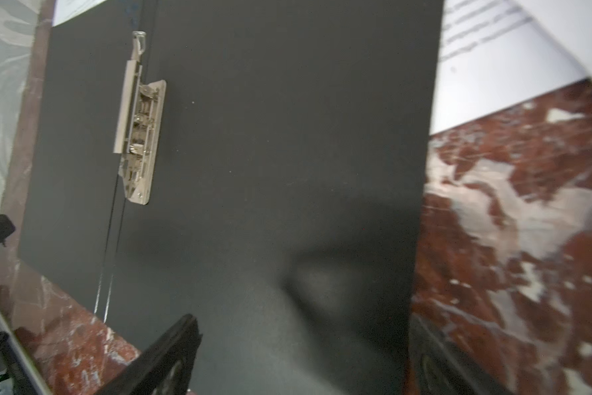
Quick one: gripper-relative move to the black folder, all three components (inches)?
0.6 to the left, 0.3 up, 1.8 forward
From the hand camera, give the metal clip near (143, 97)'s vertical offset from the gripper centerline. [inches]
2.8 up
need to line the fingers up with the metal clip near (143, 97), which way, left or right?
left
Along the gripper's forward direction, how far do the fingertips have left to the metal clip near (143, 97) (inches)?
6.0
